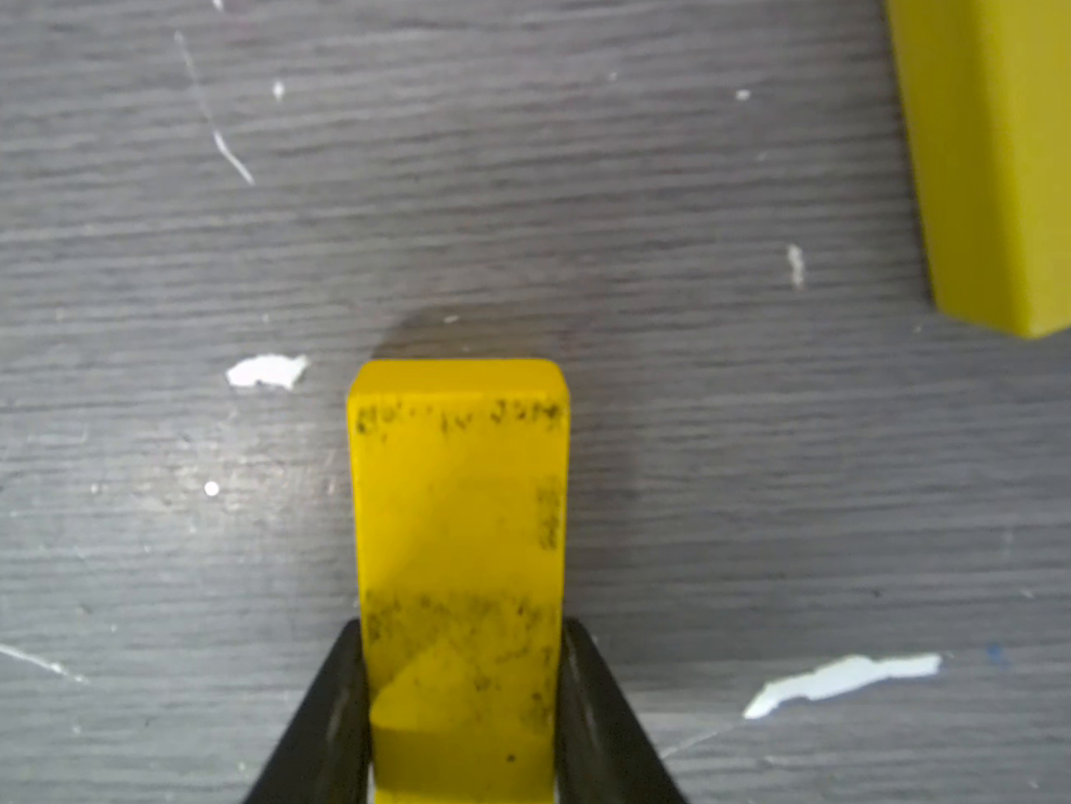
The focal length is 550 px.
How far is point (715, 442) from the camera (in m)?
0.086
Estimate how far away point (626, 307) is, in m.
0.081
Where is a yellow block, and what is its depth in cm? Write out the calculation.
Location: (458, 427)
Edges: (360, 590), (562, 590)
Apparent size = 562 − 360 = 202 px
Real size ≈ 2.8 cm
Depth = focal length × real size / apparent size = 550 × 2.8 / 202 = 7.6 cm
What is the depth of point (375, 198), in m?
0.079
